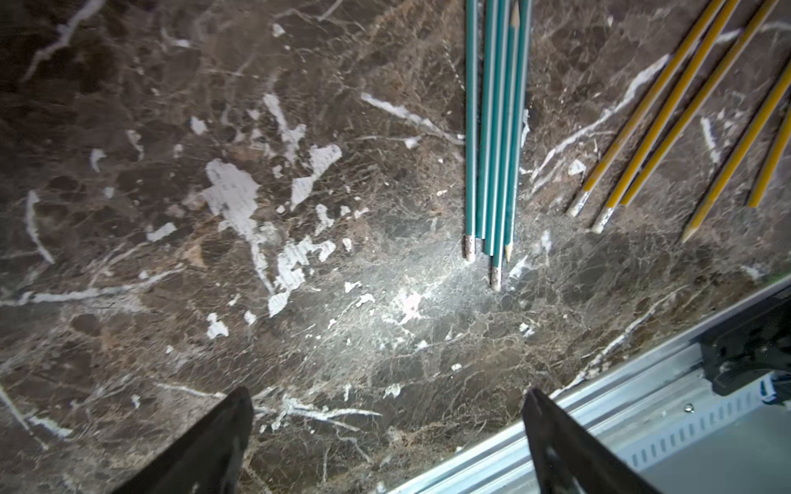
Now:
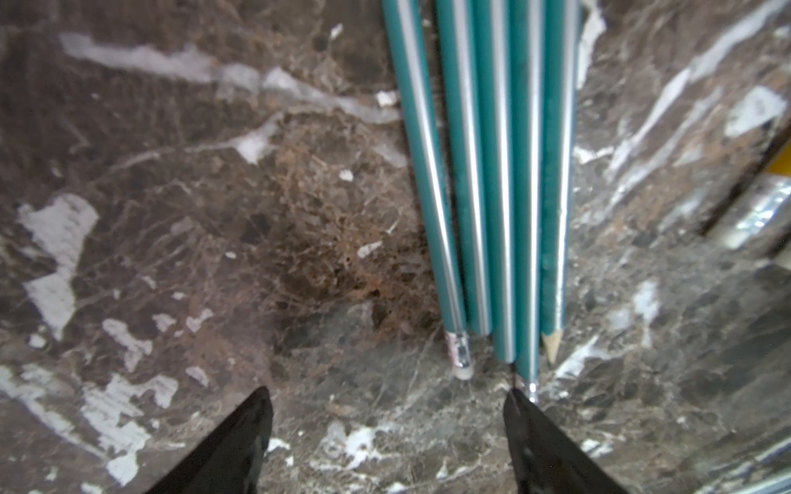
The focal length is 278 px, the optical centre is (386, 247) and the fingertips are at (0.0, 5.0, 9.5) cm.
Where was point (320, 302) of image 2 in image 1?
[416, 213]
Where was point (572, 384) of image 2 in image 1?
[516, 282]
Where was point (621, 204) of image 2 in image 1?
[535, 193]
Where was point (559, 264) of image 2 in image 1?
[513, 210]
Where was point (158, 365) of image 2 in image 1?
[331, 234]
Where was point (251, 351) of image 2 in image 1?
[377, 234]
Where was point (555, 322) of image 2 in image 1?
[510, 239]
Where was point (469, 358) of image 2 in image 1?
[473, 249]
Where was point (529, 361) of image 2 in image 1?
[499, 258]
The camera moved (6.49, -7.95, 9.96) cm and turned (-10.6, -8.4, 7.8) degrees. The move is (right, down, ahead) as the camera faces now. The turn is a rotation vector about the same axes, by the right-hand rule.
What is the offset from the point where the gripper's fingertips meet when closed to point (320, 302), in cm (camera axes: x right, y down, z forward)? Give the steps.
In image 1: (416, 213)
Lens distortion: small
Without the rotation = (416, 213) rotated by (10.6, 8.4, -7.8) degrees = (451, 150)
Shift in y = 150 - 302 = -152 px
Pixels from centre = 150 - 247 = -97 px
Depth = (focal length × move down - pixels from centre × move ahead) / shift = (278 × (-7.95) - (-97) × 9.96) / (-152) = (-2210.1 - (-966.12)) / (-152) = -1243.98 / (-152) = 8.2 cm
Right of the camera = (x - centre x) × depth / focal length = (320 - 386) × 8.2 / 278 = -1.9 cm
Down from the camera = (y - centre y) × depth / focal length = (302 - 247) × 8.2 / 278 = 1.6 cm
Offset = (right, down, depth) - fingertips = (-1.9, 1.6, 8.2) - (0.0, 5.0, 9.5) = (-1.9, -3.4, -1.3) cm
Between the fingers? no
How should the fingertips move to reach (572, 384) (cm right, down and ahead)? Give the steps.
In image 1: (516, 282)
Lens distortion: small
Without the rotation = (516, 282) rotated by (10.6, 8.4, -7.8) degrees = (570, 209)
Shift in y = 209 - 384 = -175 px
Pixels from centre = 209 - 247 = -38 px
Depth = (focal length × move down - pixels from centre × move ahead) / shift = (278 × (-7.95) - (-38) × 9.96) / (-175) = (-2210.1 - (-378.48)) / (-175) = -1831.62 / (-175) = 10.5 cm
Right of the camera ≈ 7.1 cm
Down from the camera ≈ 4.9 cm
Offset = (right, down, depth) - fingertips = (7.1, 4.9, 10.5) - (0.0, 5.0, 9.5) = (7.1, -0.1, 1.0) cm
Between the fingers? no
